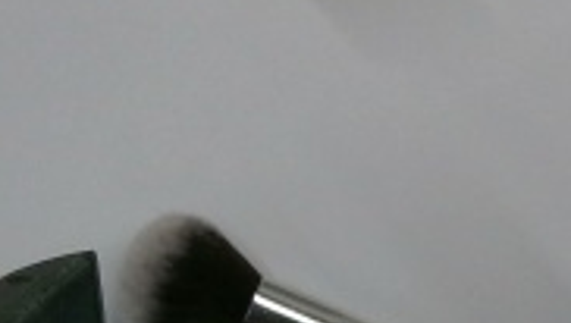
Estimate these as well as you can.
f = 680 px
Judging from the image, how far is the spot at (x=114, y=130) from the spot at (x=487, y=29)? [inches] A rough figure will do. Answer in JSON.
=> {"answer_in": 7}
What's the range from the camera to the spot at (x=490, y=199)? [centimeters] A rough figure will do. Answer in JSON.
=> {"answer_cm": 25}
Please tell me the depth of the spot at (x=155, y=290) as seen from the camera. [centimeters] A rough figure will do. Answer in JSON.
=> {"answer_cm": 19}
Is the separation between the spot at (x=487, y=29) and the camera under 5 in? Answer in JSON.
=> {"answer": false}
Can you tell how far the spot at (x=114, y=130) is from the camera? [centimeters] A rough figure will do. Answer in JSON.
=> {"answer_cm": 24}
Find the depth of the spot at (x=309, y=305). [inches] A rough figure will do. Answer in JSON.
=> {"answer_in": 8}
